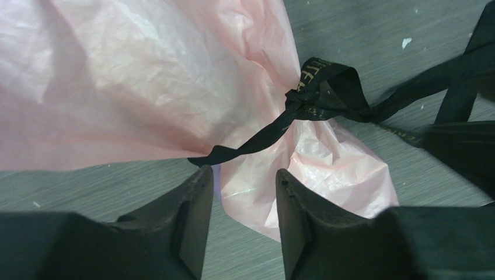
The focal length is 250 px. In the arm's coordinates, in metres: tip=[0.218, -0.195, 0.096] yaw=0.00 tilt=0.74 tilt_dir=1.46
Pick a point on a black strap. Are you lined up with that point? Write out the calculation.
Black strap: pixel (312, 105)
Spot straight below the gripper: (237, 154)
Offset right in the picture ≈ 0.046 m
Offset up in the picture ≈ 0.039 m
Picture right, in the arm's axes = (cos(yaw), sin(yaw)) = (cos(0.00), sin(0.00)) = (1.000, 0.000)
Picture up, in the arm's axes = (-sin(yaw), cos(yaw)) = (0.000, 1.000)
Move = offset right × picture right + offset up × picture up = 0.046 × (1.000, 0.000) + 0.039 × (0.000, 1.000) = (0.046, 0.039) m
Goal = tip + move = (0.218, -0.195) + (0.046, 0.039) = (0.264, -0.156) m
Distance to move = √(0.046² + 0.039²) = 0.060 m
Lined up (within 0.02 m)? 0.060 ≥ 0.02, so no
